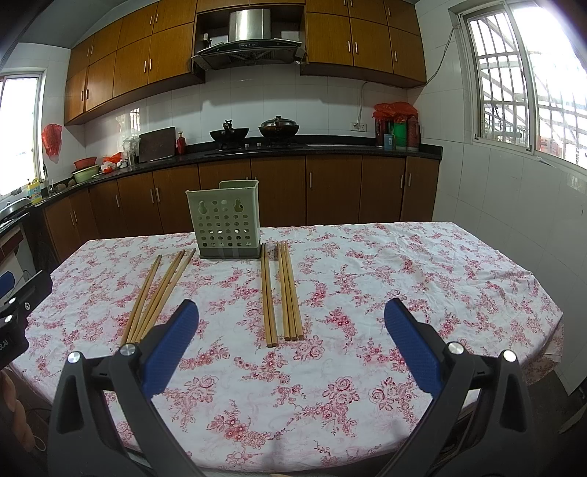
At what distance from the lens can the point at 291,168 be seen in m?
1.502

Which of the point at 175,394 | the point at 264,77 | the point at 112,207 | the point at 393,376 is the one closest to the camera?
the point at 175,394

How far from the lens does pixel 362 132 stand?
194.0cm

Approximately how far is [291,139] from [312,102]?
1.363ft

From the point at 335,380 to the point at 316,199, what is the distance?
1483 mm

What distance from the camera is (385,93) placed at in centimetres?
177.5

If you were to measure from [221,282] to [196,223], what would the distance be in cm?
12.9

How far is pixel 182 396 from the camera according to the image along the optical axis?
17.5 cm

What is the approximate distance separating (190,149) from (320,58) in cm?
139.6

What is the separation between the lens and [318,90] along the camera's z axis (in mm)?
1748

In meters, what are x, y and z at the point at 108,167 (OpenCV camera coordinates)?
(-1.850, -0.728, 1.618)

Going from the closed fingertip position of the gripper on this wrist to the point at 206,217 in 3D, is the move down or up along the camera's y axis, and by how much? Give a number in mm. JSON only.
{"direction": "up", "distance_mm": 78}

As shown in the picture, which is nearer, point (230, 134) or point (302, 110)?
point (230, 134)

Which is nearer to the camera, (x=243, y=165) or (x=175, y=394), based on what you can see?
(x=175, y=394)

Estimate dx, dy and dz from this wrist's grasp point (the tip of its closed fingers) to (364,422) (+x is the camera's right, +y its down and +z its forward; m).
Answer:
(0.067, 0.137, 0.024)

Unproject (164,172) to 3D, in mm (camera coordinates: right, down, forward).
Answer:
(-927, -489, 1403)

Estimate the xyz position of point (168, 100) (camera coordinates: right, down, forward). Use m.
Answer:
(-1.187, -1.339, 1.633)

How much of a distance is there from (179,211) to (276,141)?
3.032 feet

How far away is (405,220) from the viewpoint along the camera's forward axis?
5.730 feet

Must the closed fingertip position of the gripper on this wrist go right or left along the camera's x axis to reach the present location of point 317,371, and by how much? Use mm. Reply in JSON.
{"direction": "right", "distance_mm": 27}

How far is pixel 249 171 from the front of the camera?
1.483 meters

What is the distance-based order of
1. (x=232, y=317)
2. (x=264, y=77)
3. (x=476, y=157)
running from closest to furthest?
(x=232, y=317)
(x=476, y=157)
(x=264, y=77)

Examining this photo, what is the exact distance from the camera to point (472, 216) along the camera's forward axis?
1253 mm

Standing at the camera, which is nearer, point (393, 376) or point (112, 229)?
point (393, 376)

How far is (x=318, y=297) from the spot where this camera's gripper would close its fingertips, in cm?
21.2

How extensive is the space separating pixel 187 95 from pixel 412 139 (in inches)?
84.88

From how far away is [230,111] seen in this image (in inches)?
69.47
